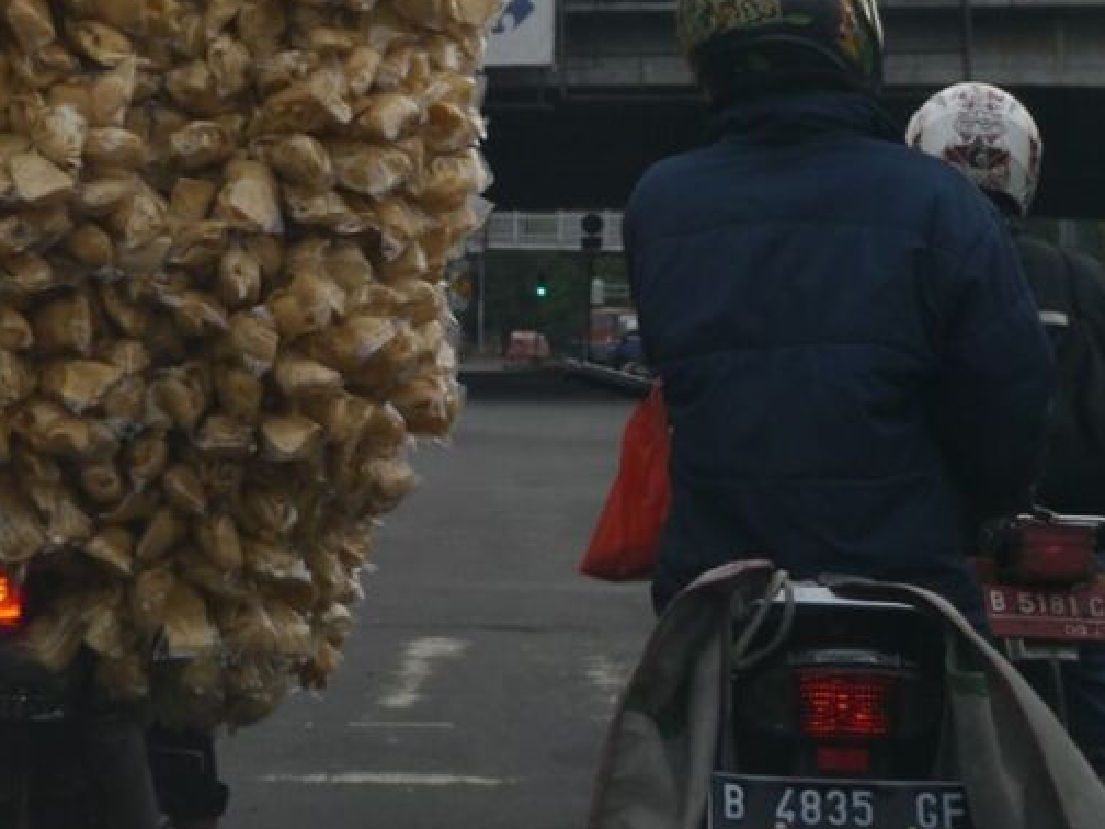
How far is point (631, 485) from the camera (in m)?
4.97
